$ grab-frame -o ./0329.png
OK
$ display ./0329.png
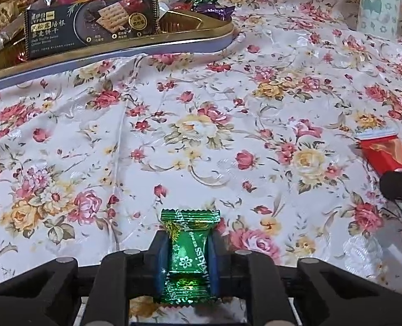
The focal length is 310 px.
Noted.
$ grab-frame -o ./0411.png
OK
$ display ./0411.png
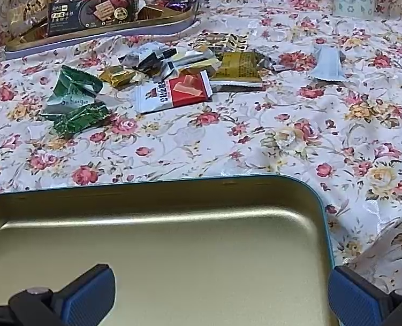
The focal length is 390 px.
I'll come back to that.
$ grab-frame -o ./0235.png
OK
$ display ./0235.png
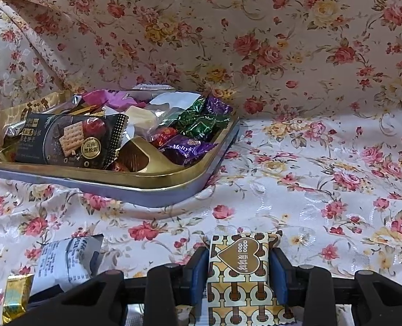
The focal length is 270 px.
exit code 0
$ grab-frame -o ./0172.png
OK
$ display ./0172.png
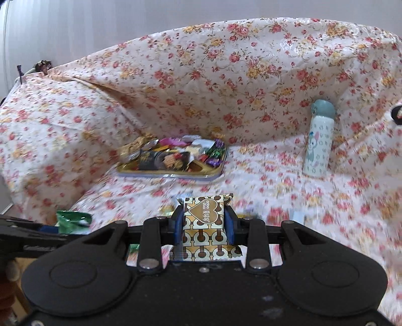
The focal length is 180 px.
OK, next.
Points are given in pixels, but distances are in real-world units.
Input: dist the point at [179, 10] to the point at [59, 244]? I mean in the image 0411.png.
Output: about 38cm
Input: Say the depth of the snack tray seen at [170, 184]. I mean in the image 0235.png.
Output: about 19cm
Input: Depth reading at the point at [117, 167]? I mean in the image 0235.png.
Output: about 23cm
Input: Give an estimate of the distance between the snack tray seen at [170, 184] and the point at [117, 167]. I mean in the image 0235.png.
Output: about 6cm
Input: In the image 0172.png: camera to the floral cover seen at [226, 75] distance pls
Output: about 43cm
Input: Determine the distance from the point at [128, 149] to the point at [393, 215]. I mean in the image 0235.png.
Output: about 23cm
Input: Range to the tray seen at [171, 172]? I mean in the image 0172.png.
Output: about 45cm
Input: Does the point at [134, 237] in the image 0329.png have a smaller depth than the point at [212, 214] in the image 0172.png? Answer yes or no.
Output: no
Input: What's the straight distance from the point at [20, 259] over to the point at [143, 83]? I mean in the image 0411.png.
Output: about 24cm
